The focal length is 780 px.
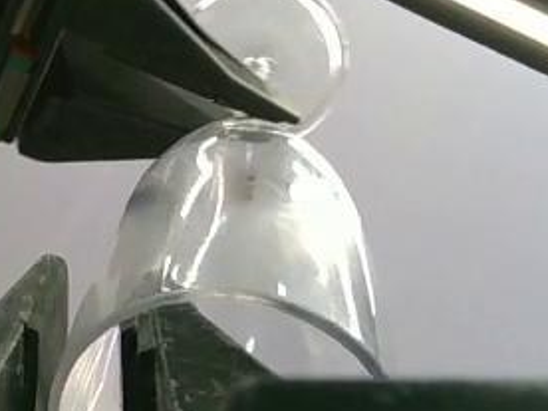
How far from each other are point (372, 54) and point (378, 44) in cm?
1.3

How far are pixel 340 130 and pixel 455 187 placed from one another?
0.378 feet

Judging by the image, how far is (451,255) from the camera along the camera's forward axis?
0.729 metres

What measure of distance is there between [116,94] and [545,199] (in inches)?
23.94

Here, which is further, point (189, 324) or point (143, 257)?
point (143, 257)

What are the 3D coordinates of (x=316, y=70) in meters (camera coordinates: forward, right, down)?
(0.299, 0.015, -0.051)

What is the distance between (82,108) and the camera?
0.216 metres

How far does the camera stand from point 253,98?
9.18 inches

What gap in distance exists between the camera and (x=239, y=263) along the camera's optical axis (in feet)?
0.405

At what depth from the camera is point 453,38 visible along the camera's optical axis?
79.8 cm

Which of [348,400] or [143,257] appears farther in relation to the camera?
[143,257]

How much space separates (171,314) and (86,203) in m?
0.621

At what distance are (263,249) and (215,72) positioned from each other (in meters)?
0.105

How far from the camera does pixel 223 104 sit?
0.755 ft

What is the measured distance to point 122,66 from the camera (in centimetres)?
22.9

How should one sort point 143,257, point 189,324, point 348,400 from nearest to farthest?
point 348,400
point 189,324
point 143,257

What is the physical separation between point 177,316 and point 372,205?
0.635m

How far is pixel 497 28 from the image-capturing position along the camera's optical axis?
2.521 metres

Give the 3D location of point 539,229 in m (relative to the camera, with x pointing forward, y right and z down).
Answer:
(0.749, 0.233, 0.020)

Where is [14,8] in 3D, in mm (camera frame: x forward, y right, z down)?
(195, -68, -52)

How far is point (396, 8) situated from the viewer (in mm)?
798

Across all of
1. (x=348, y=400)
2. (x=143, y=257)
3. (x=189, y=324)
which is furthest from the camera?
(x=143, y=257)
